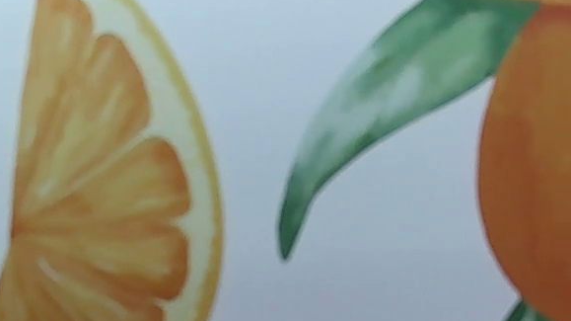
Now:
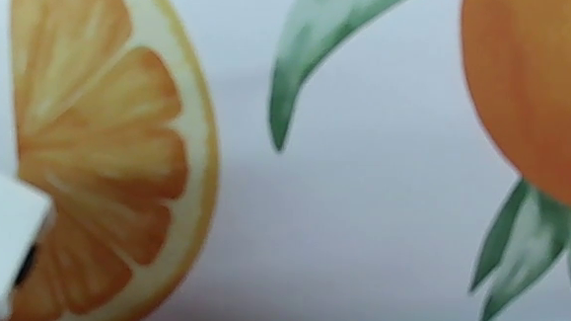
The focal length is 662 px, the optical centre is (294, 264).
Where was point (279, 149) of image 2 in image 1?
[285, 258]
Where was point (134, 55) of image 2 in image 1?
[148, 145]
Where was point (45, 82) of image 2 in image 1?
[51, 162]
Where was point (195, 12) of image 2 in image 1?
[218, 107]
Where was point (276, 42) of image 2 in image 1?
[295, 147]
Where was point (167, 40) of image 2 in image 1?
[184, 133]
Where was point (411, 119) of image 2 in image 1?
[421, 235]
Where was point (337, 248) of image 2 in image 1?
out of view
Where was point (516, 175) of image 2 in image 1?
[516, 296]
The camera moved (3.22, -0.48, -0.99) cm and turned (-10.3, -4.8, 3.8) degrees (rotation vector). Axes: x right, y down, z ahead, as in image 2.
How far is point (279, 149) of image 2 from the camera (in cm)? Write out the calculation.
Same point in image 1: (285, 258)
Lens distortion: small
Without the rotation = (285, 258) rotated by (10.3, 4.8, -3.8) degrees = (337, 136)
Parallax in x = 337 - 279 = 58 px
Pixels from centre = 337 - 294 = 43 px
Depth = (focal length * move right - pixels from centre * move ahead) / parallax = (662 * 3.22 - 43 * (-0.99)) / 58 = (2131.64 - (-42.57)) / 58 = 2174.21 / 58 = 37.5 cm
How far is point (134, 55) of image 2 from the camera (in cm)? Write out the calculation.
Same point in image 1: (148, 145)
Lens distortion: too large to triangulate
Depth ≈ 33.9 cm
